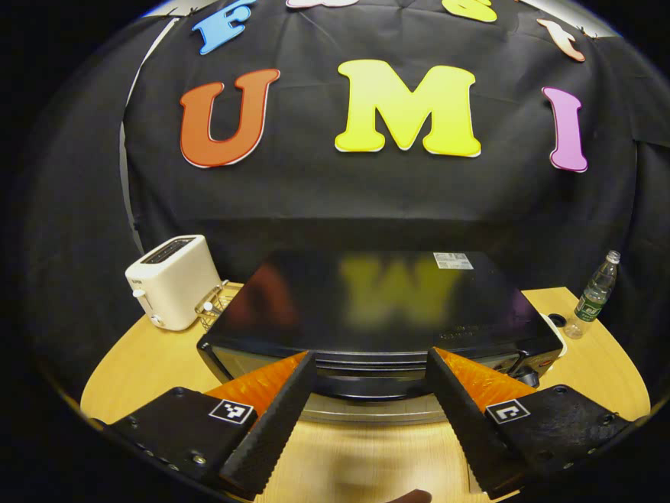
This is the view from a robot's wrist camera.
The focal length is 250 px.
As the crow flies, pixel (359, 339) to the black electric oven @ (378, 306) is 4.7 cm.
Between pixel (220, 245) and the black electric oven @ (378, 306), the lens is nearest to the black electric oven @ (378, 306).
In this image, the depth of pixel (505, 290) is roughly 20.4 cm.
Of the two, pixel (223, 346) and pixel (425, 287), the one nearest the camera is pixel (223, 346).
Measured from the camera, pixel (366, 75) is 43.0 cm away.
